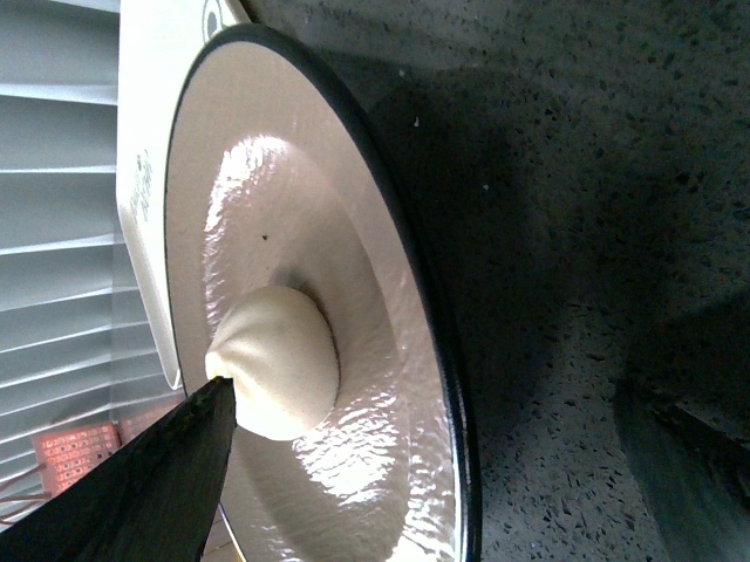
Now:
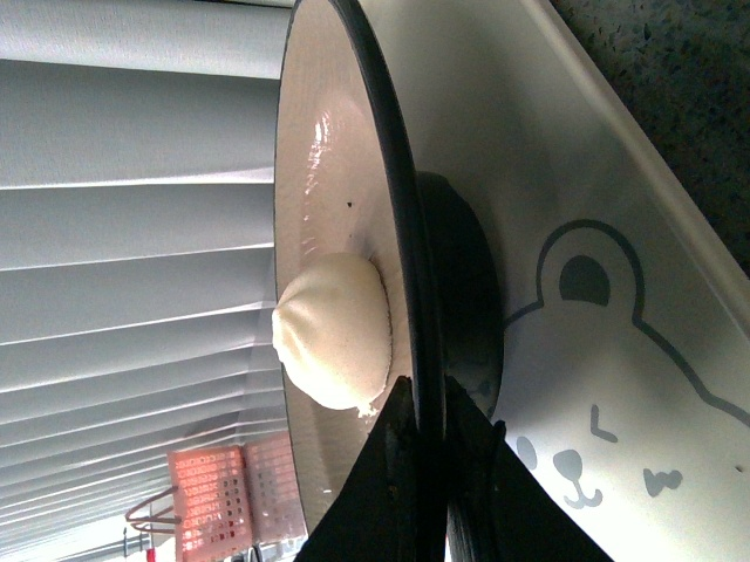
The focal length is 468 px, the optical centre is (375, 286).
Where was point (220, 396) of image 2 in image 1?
[86, 361]
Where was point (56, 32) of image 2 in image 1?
out of view
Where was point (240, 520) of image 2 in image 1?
hidden
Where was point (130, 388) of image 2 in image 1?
out of view
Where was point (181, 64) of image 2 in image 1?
out of view
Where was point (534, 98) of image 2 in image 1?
out of view
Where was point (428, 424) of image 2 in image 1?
on the gripper
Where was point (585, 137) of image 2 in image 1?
out of view
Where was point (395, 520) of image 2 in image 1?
on the gripper
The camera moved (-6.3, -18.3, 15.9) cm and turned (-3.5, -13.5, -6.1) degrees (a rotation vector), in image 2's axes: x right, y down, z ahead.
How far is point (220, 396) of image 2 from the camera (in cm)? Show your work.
In image 1: (86, 361)
Lens distortion: small
Without the rotation = (86, 361) rotated by (3.5, 13.5, 6.1) degrees = (218, 303)
Disparity in y = 303 − 396 = -93 px
Pixels from centre = 303 − 286 = 17 px
Depth = (focal length × move down − pixels from centre × move ahead) ÷ disparity = (468 × (-18.3) − 17 × 15.9) ÷ (-93) = (-8564.4 − 270.3) ÷ (-93) = -8834.7 ÷ (-93) = 95.0 cm
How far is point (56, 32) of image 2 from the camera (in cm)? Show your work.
In image 1: out of view, so can't triangulate
Depth ≈ 25.1 cm
